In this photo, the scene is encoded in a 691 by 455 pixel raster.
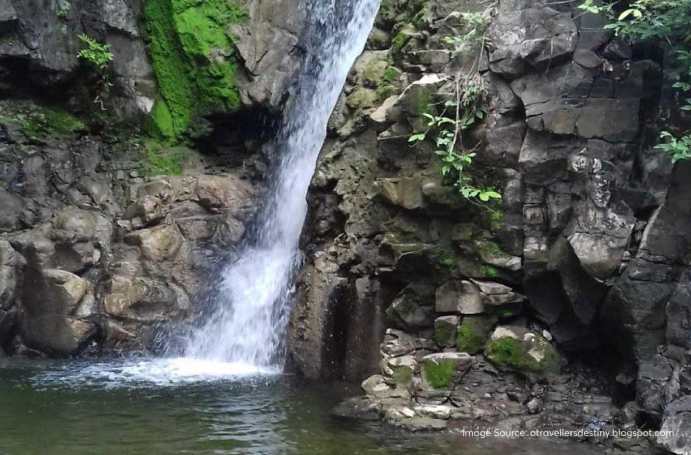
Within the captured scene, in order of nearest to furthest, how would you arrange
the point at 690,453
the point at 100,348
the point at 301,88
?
the point at 690,453 → the point at 100,348 → the point at 301,88

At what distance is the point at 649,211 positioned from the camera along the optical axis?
6719 mm

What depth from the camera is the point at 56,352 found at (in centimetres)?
1001

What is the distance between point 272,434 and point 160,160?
715 cm

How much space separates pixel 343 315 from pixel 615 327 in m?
3.40

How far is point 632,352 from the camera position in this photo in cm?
674

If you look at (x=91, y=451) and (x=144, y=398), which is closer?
(x=91, y=451)

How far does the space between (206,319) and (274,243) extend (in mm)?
1757

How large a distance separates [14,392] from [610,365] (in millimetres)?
7050

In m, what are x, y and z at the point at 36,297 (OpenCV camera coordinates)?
(-4.83, 1.10, 10.12)

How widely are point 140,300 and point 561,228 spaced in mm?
6741

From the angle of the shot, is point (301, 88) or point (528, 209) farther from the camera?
point (301, 88)

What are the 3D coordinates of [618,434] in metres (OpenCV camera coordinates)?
(2.68, 2.03, 6.36)

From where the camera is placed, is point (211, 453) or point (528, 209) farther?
point (528, 209)

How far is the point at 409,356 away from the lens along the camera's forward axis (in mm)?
7797

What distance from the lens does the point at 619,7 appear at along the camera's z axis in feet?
23.2

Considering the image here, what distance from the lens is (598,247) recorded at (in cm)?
674

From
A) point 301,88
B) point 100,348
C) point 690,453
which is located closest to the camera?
point 690,453

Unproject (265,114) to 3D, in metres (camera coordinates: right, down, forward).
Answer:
(-1.50, -2.13, 12.16)

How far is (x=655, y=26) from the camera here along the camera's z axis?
6363 millimetres

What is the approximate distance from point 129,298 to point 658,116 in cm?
806

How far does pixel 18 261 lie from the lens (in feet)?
33.1

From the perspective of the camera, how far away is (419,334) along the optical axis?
8.04 meters
